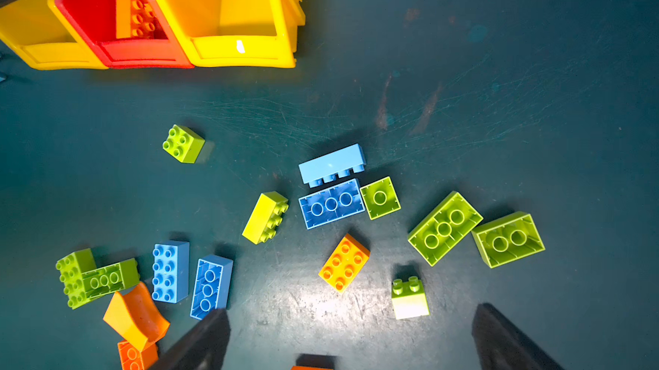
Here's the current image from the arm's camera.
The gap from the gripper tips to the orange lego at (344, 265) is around 168 mm.
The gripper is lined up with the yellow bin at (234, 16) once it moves 122 mm to the left and 114 mm up.
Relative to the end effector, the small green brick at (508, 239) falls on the right.
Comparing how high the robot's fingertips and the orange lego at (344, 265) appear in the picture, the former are lower.
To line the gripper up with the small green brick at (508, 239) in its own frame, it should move 154 mm to the right and 62 mm down.
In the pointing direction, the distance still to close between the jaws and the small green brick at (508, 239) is 118 mm.
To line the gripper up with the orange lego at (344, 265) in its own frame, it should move 5 mm to the right and 104 mm down.
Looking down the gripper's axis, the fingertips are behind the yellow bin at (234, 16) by 287 mm.
